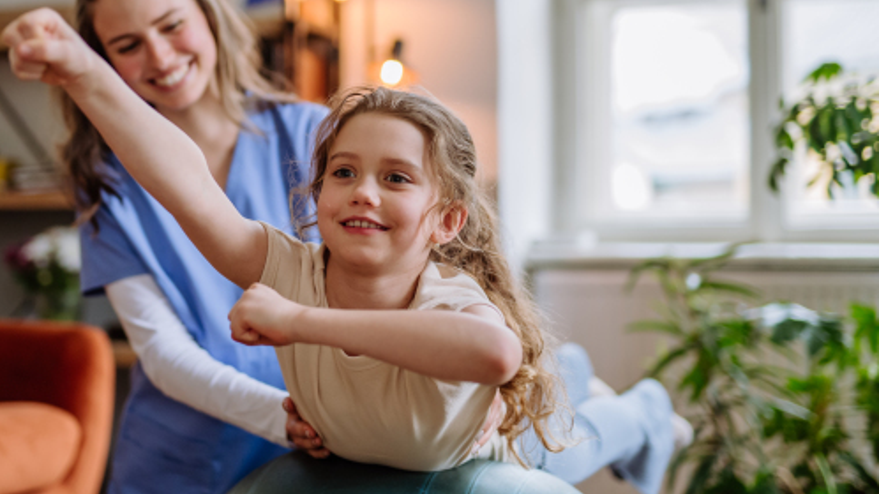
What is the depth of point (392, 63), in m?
2.28
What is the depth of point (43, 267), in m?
2.48
